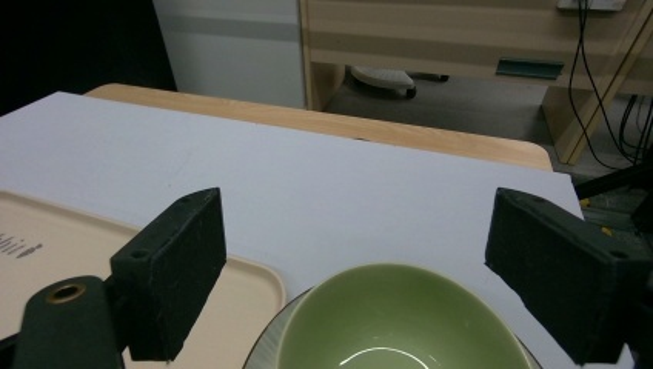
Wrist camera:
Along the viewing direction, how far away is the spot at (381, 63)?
1379 mm.

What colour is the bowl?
The bowl is green.

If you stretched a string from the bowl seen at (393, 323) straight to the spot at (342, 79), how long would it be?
1906 mm.

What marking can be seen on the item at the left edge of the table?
Small dark printed markings

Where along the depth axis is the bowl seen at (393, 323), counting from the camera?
211 mm.

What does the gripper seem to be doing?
Reaching towards a bowl

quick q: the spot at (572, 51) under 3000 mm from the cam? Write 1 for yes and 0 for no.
1

